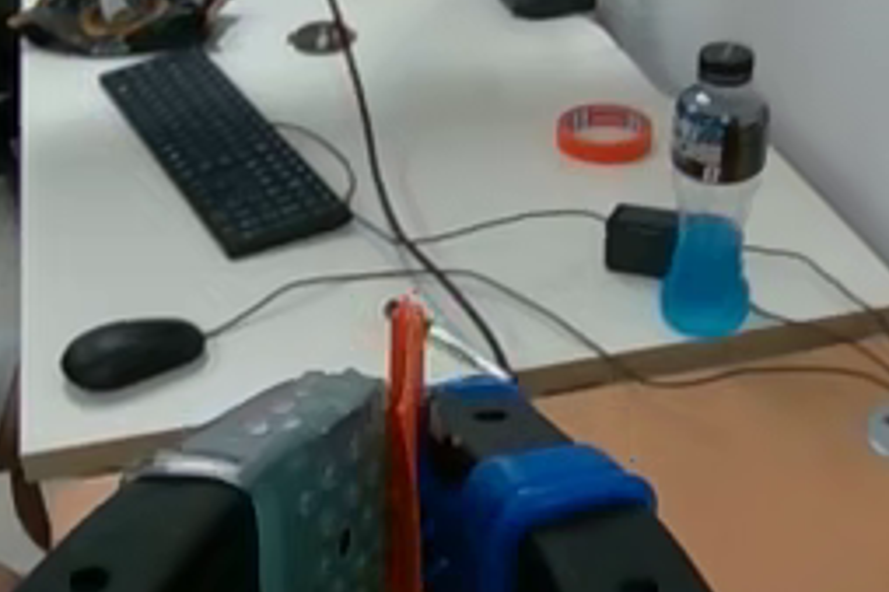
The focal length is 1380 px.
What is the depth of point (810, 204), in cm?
120.4
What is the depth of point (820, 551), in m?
0.878
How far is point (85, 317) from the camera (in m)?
1.066
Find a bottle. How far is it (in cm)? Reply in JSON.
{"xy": [722, 117], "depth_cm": 94.5}
